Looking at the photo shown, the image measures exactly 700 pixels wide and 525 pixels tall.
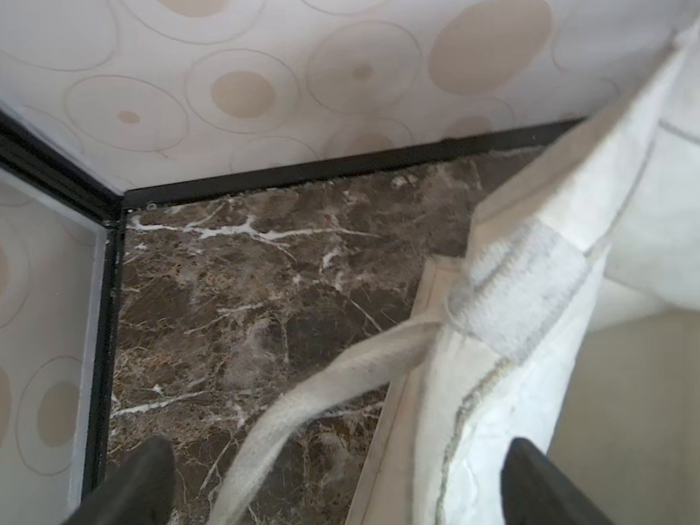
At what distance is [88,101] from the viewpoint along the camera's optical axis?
33.5cm

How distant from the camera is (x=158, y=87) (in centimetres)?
33.1

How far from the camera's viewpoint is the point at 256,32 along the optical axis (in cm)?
29.4

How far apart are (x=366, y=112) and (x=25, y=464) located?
1.453 feet

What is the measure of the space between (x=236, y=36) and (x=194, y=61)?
4.3 centimetres

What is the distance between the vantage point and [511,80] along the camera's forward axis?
385 mm

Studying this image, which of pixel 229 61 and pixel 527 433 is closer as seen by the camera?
pixel 527 433

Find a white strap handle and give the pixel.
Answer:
[266, 444]

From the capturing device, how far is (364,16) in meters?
0.296

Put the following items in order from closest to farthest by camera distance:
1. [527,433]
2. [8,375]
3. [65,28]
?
[527,433] < [65,28] < [8,375]

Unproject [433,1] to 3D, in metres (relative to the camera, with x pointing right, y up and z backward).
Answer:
(0.063, 0.186, -0.292)

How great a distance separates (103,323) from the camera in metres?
0.458

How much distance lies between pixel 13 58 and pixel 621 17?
49.3 centimetres

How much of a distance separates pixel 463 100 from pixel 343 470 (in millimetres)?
348

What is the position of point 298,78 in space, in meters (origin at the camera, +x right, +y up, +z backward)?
(-0.046, 0.154, -0.344)

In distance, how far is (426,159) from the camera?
1.423 ft

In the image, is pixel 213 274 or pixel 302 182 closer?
pixel 213 274

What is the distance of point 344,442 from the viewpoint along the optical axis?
360 mm
